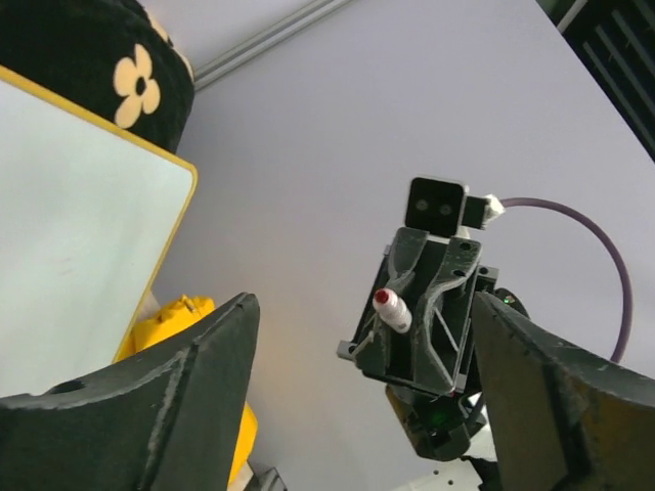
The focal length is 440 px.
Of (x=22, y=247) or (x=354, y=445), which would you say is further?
(x=354, y=445)

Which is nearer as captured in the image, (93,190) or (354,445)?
(93,190)

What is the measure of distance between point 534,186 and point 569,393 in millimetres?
838

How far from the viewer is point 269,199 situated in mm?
876

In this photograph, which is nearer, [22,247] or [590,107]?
[22,247]

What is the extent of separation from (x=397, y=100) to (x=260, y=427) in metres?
0.68

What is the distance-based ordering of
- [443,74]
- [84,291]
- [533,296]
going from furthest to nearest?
1. [443,74]
2. [533,296]
3. [84,291]

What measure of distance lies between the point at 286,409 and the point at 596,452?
0.82 meters

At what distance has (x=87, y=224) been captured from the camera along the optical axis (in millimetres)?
334

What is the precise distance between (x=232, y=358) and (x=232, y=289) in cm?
75.9

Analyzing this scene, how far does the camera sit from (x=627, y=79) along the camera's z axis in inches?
88.51

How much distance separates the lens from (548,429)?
83 mm

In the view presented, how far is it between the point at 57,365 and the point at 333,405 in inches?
21.35

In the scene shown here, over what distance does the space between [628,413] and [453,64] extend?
91.4 centimetres

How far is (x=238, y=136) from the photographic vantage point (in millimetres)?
895

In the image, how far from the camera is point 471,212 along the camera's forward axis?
1.055ft

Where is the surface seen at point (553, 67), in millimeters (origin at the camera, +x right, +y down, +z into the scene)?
(448, -355, 837)

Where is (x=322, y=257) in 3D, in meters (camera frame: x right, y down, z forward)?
(-0.007, 0.023, 0.853)

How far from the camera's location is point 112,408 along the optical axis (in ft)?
0.22

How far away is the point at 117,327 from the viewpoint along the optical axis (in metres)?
0.44

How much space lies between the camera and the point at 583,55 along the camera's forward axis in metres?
2.44

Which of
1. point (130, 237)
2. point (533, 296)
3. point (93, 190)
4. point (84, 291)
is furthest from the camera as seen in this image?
point (533, 296)

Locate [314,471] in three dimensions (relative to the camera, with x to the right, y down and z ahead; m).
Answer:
(-0.022, 0.417, 0.818)
